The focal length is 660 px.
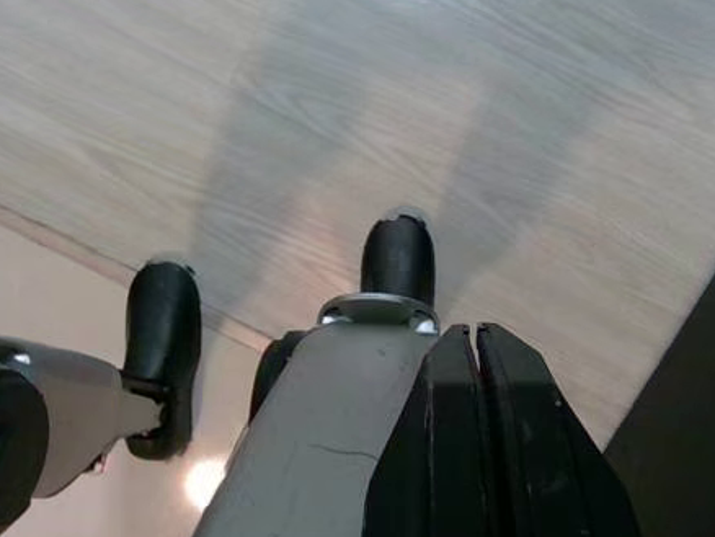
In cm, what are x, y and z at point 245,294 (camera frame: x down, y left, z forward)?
(2.4, 10.3, 62.7)

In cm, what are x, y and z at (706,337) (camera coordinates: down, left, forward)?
(6.1, -31.2, 56.6)

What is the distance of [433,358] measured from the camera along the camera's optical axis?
0.092 metres

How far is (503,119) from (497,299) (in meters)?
0.163

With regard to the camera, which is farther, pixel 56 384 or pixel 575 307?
pixel 575 307

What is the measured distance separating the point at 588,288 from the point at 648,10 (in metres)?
0.247

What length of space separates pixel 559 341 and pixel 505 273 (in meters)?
0.083

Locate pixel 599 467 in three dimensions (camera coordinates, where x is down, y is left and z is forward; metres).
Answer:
(0.023, -0.028, 0.073)

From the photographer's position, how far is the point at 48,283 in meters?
0.642

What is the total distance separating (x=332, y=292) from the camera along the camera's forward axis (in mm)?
619

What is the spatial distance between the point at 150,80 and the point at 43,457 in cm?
36.4

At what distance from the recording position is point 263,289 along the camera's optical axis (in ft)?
2.050

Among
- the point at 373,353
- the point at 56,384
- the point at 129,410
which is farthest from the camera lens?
the point at 129,410

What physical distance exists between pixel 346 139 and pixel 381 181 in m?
0.049

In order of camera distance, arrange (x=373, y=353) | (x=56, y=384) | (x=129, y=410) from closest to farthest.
1. (x=373, y=353)
2. (x=56, y=384)
3. (x=129, y=410)

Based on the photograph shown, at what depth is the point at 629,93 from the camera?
0.558 m

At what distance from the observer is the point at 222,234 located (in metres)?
0.621

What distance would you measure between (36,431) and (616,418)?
0.487 meters

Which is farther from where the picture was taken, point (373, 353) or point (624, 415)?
point (624, 415)

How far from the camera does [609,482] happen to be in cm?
7.2

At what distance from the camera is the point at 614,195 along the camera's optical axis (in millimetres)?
575

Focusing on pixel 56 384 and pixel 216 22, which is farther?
pixel 216 22

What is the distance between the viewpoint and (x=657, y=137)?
22.12 inches
